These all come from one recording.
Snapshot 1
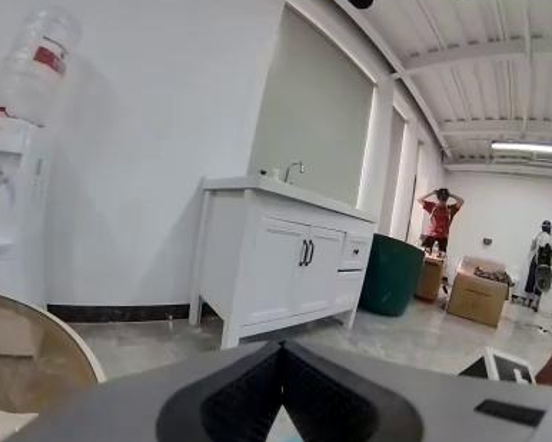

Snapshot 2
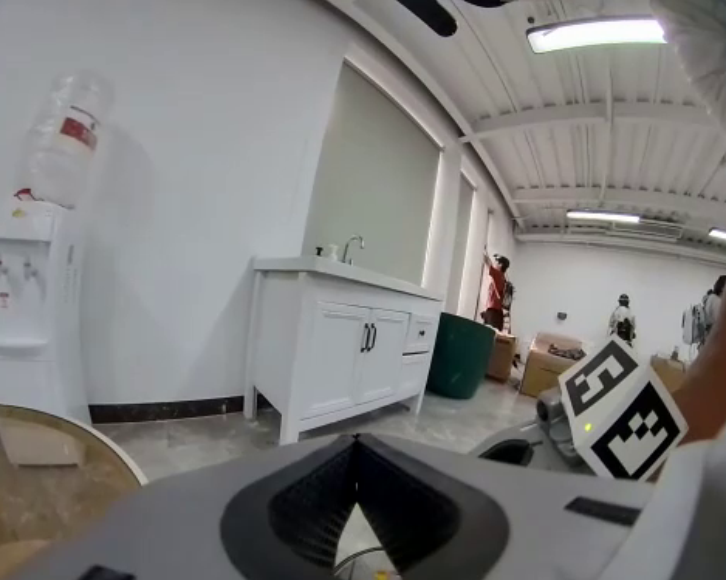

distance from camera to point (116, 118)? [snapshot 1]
Approx. 837 mm.

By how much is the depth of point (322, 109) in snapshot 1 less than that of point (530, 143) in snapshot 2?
600 mm.

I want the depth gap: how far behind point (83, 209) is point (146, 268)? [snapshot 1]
Approx. 198 mm.

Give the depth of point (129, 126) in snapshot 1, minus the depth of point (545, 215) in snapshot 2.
-2969 mm.

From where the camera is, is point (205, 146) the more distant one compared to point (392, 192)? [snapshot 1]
No.

